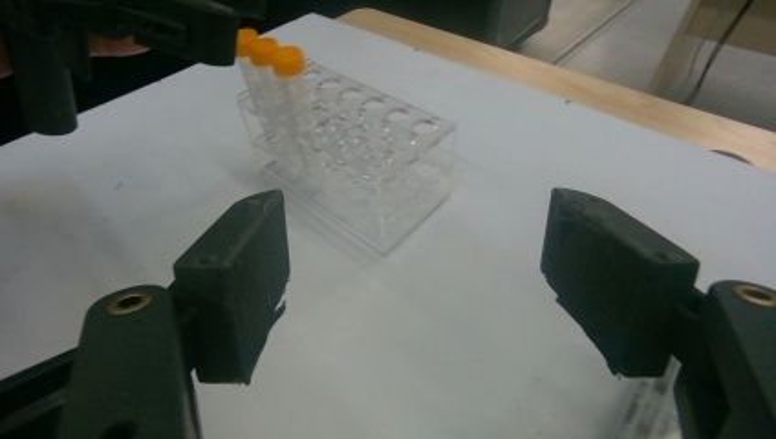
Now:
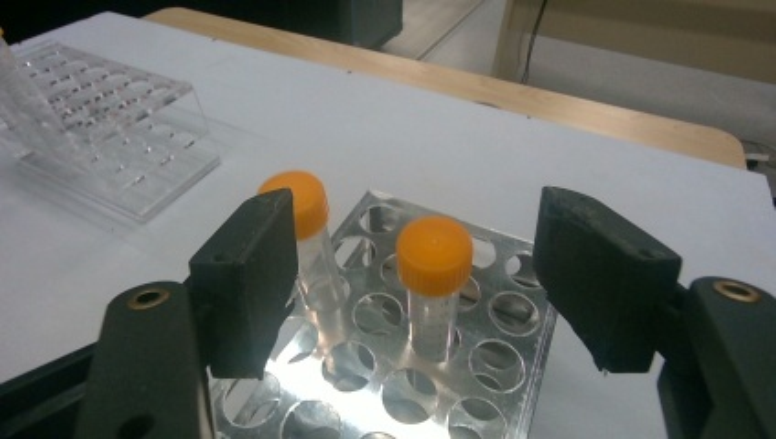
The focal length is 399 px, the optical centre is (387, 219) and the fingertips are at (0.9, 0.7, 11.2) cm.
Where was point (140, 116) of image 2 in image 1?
[413, 159]
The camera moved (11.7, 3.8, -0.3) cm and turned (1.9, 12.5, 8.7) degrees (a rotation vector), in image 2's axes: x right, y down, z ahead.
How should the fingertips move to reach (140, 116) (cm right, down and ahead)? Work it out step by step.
Match in image 1: (413, 159)
Lens distortion: small
Corrected for the turn = (413, 159) rotated by (-1.9, -12.5, -8.7) degrees = (317, 175)
Shift in x = 317 - 140 = 177 px
Pixels from centre = 317 - 387 = -70 px
Depth = (focal length * move right - pixels from centre * move ahead) / shift = (399 * 11.7 - (-70) * (-0.3)) / 177 = (4668.3 - 21) / 177 = 4647.3 / 177 = 26.3 cm
Right of the camera ~ -16.5 cm
Down from the camera ~ -6.9 cm
Offset = (right, down, depth) - fingertips = (-16.5, -6.9, 26.3) - (0.9, 0.7, 11.2) = (-17.4, -7.6, 15.1) cm
Would closing now pinch that exact spot? no
